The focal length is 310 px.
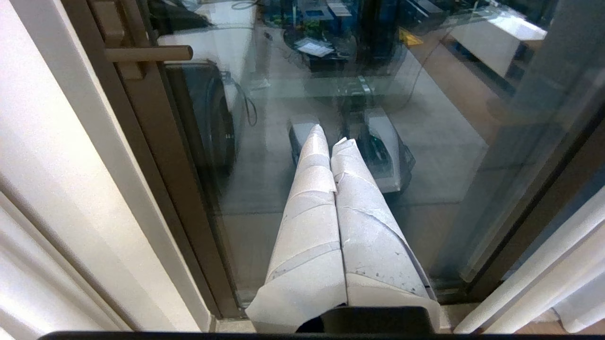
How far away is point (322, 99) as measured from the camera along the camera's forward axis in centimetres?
61.8

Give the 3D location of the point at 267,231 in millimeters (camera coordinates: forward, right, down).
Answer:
(909, -103, 167)

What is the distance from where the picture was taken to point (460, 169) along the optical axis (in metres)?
0.780

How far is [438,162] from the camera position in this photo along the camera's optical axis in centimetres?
75.6

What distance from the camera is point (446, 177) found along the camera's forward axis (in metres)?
0.795

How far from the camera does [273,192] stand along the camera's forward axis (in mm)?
797

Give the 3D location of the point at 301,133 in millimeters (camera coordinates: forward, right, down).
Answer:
(670, -2, -90)

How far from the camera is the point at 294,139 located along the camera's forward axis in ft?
2.235

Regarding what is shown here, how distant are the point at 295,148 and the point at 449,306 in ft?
3.320

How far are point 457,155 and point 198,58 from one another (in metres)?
0.618

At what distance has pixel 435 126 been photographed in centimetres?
68.0

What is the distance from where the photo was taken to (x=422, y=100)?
0.633 m
